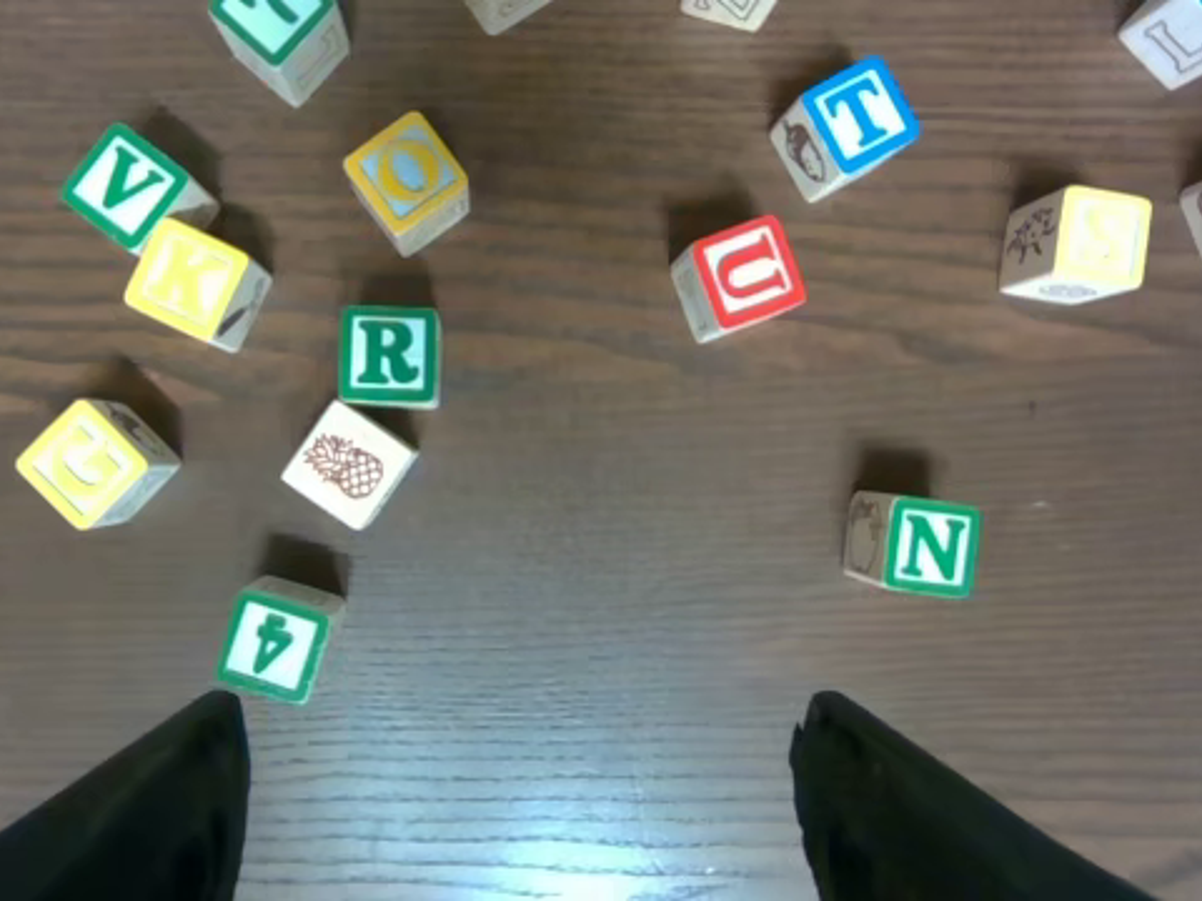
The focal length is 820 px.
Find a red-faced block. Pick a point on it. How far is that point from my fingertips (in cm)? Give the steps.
Where the fingertips would meet: pixel (506, 739), depth ≈ 9.5 cm
Red-faced block: pixel (739, 279), depth ≈ 25.8 cm
Ahead = object depth - fingertip depth = 25.8 - 9.5 = 16.3 cm
Right of the fingertips ≈ 7.3 cm
Down from the fingertips ≈ -8.8 cm
Total distance = √(ahead² + right² + down²) = √(16.3² + 7.3² + (-8.8)²) = 19.9 cm
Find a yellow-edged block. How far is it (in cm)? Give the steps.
Position in the image: (199, 286)
Edges: (176, 330), (220, 240)
Size in pixels = √((220 - 176)² + (330 - 240)²) = 100 px
True size ≈ 3.1 cm
Depth = focal length · true size / size in pixels = 820 · 3.1 / 100 = 25.4 cm
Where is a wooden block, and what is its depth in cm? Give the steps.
Position in the image: (98, 461)
Edges: (55, 508), (141, 421)
Size in pixels = √((141 - 55)² + (508 - 421)²) = 122 px
True size ≈ 3.7 cm
Depth = focal length · true size / size in pixels = 820 · 3.7 / 122 = 24.9 cm
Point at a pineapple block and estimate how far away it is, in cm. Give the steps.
Position in the image: (349, 464)
Edges: (306, 438), (391, 495)
Size in pixels = √((391 - 306)² + (495 - 438)²) = 102 px
True size ≈ 3.2 cm
Depth = focal length · true size / size in pixels = 820 · 3.2 / 102 = 25.7 cm
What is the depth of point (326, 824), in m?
0.28
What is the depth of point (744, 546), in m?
0.29
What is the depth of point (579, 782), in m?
0.28
